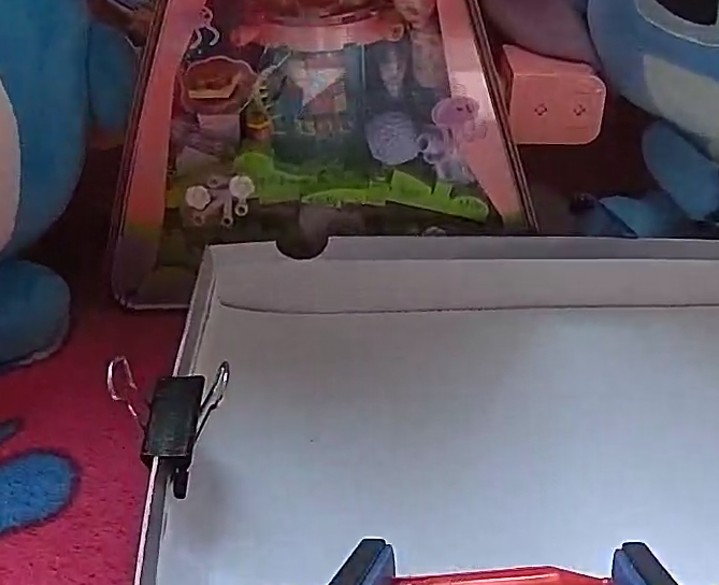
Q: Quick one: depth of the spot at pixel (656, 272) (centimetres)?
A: ~31.4 centimetres
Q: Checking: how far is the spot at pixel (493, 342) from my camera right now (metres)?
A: ~0.307 metres
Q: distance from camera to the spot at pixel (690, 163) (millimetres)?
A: ~313 millimetres
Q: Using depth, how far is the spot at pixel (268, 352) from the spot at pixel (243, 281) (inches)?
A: ~1.3 inches
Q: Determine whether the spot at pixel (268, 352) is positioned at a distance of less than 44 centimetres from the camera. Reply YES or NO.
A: YES
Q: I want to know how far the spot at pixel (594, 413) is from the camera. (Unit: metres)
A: ~0.277 metres
